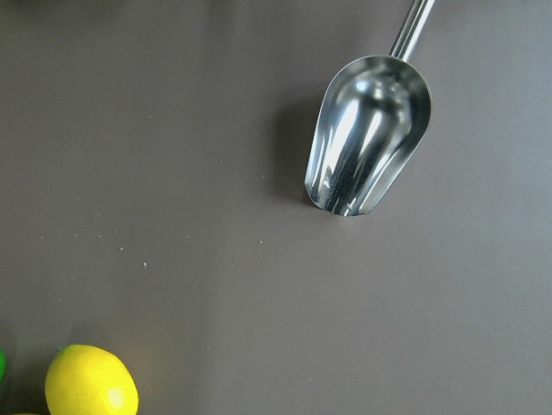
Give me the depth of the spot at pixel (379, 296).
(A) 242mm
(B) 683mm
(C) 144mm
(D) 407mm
D
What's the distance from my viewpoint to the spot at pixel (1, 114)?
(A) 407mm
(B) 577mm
A
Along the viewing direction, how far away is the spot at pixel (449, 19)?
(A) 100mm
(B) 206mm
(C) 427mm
C
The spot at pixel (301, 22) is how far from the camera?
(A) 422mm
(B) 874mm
A
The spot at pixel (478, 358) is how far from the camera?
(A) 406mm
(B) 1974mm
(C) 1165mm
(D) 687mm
A
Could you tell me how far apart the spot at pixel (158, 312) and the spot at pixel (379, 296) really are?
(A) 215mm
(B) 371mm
A
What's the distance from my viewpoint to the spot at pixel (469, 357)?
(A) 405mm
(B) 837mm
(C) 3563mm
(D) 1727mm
A
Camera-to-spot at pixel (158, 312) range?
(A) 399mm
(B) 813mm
A
